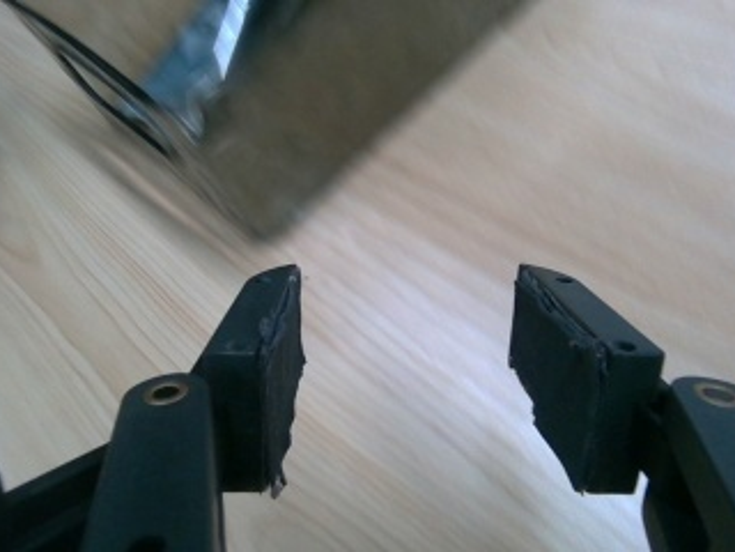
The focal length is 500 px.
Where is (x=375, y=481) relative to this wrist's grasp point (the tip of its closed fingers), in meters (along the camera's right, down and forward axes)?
(-0.006, 0.057, 0.041)

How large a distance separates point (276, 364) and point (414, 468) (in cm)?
9.3

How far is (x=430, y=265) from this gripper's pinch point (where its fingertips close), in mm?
76

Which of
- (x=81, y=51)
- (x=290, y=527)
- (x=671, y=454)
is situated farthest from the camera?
(x=81, y=51)

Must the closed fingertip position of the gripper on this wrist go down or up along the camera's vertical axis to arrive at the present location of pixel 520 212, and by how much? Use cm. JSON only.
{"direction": "up", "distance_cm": 3.0}

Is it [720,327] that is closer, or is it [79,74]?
[720,327]

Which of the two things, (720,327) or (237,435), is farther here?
(720,327)

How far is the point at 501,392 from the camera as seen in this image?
15.9 cm

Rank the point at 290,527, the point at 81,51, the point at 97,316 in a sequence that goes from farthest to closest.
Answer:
the point at 97,316 → the point at 81,51 → the point at 290,527

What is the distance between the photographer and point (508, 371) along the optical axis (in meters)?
0.16

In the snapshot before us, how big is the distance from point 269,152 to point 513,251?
96 mm

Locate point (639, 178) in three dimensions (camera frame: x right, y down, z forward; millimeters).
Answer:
(101, -36, 185)

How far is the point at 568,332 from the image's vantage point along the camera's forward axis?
0.08 metres

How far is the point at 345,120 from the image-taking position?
20.2 centimetres

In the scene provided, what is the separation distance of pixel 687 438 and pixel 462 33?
0.21 meters

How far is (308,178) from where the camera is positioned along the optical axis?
8.02 inches

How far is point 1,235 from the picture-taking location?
24.7 cm

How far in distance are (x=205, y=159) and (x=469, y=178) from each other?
102 mm

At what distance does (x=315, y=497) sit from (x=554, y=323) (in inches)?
4.15

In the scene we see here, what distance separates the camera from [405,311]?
0.18 meters

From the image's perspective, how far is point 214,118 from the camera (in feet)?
0.53

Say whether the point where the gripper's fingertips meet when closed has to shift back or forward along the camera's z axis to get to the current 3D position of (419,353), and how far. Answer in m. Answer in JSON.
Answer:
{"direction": "forward", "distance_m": 0.058}

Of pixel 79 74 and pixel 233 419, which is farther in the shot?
pixel 79 74

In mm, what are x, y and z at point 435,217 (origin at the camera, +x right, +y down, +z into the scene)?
(27, -23, 196)

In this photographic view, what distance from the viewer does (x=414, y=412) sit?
0.530 ft

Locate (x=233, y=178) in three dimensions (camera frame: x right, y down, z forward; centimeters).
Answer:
(-4.9, -3.5, 18.0)

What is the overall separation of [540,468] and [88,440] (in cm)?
15.7
